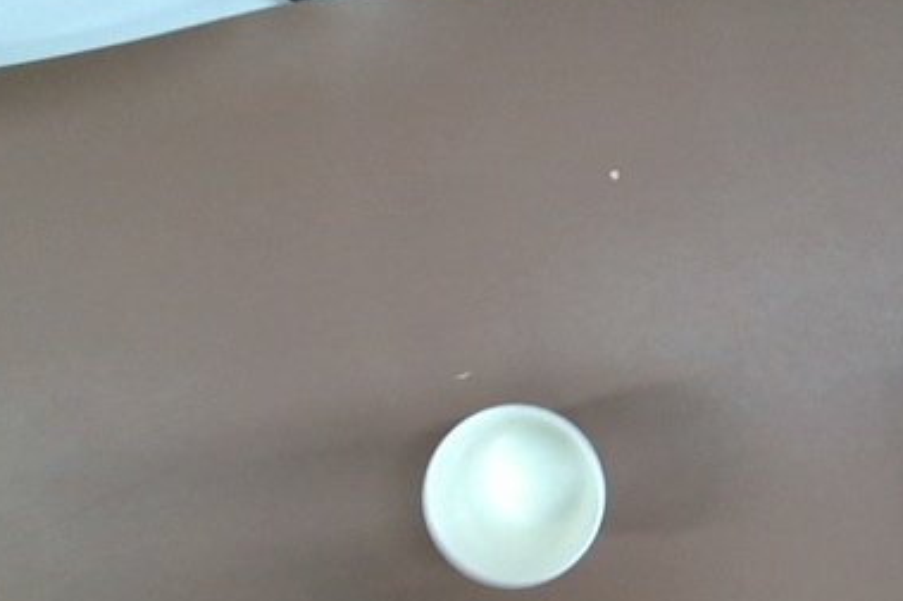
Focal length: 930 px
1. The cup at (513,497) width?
7.8 cm
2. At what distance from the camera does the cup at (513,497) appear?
41.2 cm
